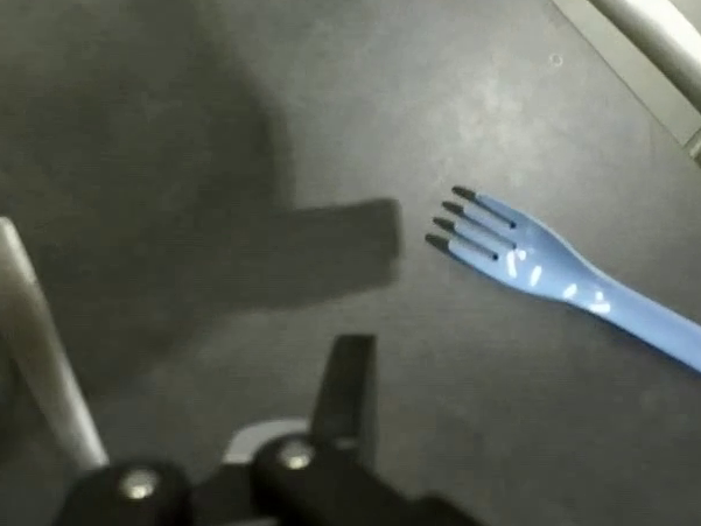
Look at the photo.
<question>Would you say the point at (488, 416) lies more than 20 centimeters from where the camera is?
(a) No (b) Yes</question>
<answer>b</answer>
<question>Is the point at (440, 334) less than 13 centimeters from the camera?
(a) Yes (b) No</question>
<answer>b</answer>
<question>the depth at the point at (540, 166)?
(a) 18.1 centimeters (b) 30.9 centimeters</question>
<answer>b</answer>
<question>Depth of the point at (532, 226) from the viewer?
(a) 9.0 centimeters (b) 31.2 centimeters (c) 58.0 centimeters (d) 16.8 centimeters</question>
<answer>b</answer>
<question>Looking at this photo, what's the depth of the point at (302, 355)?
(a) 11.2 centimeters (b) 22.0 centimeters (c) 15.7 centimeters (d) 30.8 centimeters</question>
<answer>d</answer>
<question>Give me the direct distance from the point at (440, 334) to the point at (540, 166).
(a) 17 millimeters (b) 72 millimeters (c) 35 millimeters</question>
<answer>b</answer>
